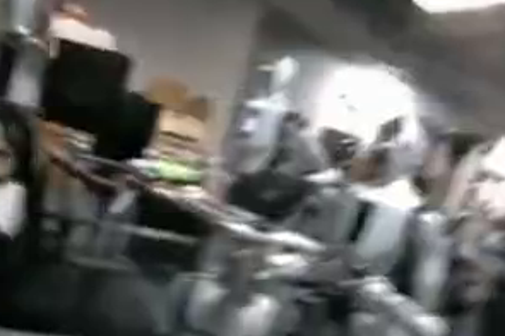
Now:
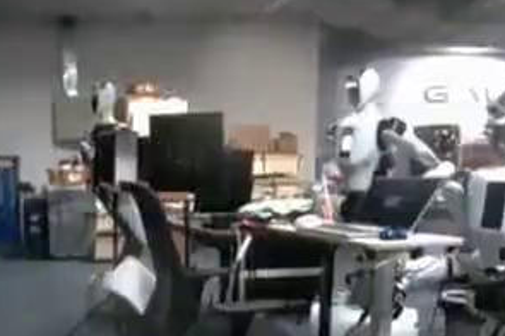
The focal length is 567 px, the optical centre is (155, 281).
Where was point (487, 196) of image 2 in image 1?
[354, 211]
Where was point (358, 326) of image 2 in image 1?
[220, 305]
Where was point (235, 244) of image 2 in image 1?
[113, 195]
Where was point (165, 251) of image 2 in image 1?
[32, 186]
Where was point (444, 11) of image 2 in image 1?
[374, 25]
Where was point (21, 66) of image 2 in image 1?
out of view
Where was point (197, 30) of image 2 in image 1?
out of view
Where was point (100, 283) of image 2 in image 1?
out of view
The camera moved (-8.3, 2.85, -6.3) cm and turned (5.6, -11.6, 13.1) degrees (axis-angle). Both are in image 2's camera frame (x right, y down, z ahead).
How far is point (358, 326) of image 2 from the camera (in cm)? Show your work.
Match in image 1: (220, 305)
Lens distortion: small
With the camera's turn undone = (220, 305) rotated by (-5.6, 11.6, -13.1) degrees = (351, 333)
Disparity in x = 351 - 358 = -7 px, too small to triangulate
Estimated depth ≈ 283.4 cm
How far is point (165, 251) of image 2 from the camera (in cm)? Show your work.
Match in image 1: (32, 186)
Lens distortion: small
With the camera's turn undone = (32, 186) rotated by (-5.6, 11.6, -13.1) degrees = (137, 260)
Disparity in x = 137 - 165 = -28 px
Pixels from centre = 137 - 155 = -18 px
Depth = (focal length * move right - pixels from centre * move ahead) / disparity = (567 * (-8.3) - (-18) * (-6.3)) / (-28) = (-4706.1 - 113.4) / (-28) = -4819.5 / (-28) = 172.1 cm
